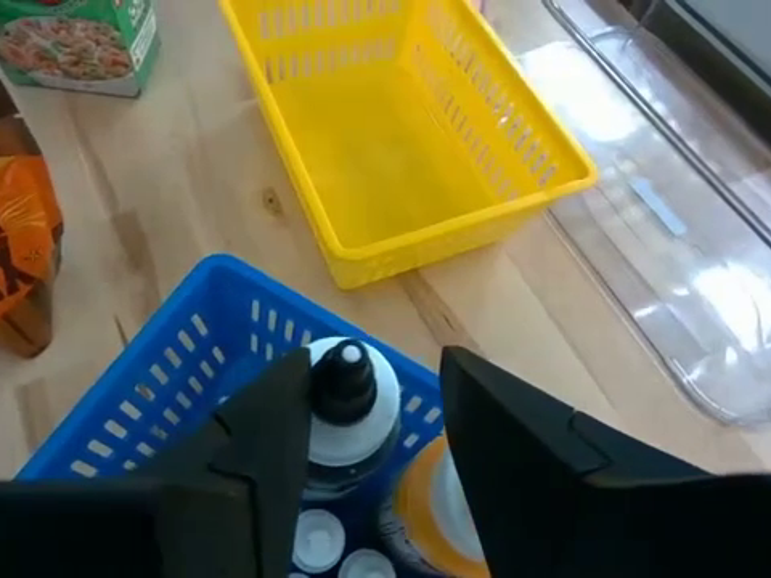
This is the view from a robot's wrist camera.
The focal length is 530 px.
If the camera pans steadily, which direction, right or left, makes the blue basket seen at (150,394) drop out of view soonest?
Right.
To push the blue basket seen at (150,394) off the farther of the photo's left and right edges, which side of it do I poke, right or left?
Left.
